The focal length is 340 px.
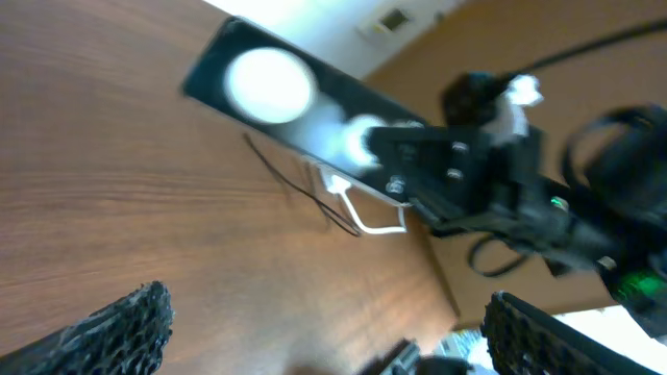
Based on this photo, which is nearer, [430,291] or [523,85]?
[523,85]

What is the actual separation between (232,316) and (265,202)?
0.611 feet

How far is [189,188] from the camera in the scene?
44.2 cm

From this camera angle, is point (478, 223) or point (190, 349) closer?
point (478, 223)

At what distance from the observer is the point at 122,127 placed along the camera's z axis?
0.406 metres

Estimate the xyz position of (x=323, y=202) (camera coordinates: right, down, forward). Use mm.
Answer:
(-21, 29, 671)

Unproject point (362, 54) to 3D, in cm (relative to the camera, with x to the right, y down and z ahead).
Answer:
(8.3, -39.6, 100.4)

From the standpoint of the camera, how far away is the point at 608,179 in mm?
224

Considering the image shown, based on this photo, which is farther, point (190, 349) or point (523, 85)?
point (190, 349)

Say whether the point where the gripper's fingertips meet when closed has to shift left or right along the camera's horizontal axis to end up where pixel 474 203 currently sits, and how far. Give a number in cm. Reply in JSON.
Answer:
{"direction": "right", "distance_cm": 9.3}

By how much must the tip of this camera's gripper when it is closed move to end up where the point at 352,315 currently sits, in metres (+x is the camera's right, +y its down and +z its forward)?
(0.033, 0.188, 0.495)

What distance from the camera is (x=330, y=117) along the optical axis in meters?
0.231

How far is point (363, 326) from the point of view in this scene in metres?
0.601

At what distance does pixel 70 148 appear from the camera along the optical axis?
351mm

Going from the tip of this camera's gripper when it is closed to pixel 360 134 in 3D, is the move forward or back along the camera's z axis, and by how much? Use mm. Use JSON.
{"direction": "forward", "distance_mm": 139}

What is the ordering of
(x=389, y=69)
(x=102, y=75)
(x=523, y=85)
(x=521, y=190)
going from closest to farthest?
(x=521, y=190), (x=523, y=85), (x=102, y=75), (x=389, y=69)

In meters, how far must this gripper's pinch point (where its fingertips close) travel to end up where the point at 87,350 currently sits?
0.056

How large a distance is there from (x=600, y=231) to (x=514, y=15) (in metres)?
0.821

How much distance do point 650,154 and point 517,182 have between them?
3.35 inches

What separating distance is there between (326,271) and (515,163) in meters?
0.426

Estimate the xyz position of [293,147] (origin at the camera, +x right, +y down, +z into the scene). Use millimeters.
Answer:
(-27, -27, 222)

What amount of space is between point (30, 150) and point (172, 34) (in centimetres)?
30.6

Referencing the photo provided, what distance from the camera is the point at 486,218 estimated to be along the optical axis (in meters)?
0.216

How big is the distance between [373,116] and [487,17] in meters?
0.858

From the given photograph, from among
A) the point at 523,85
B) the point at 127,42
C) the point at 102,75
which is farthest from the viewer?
the point at 127,42

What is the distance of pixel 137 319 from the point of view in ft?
0.259

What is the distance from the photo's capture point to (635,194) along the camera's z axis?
0.216 metres
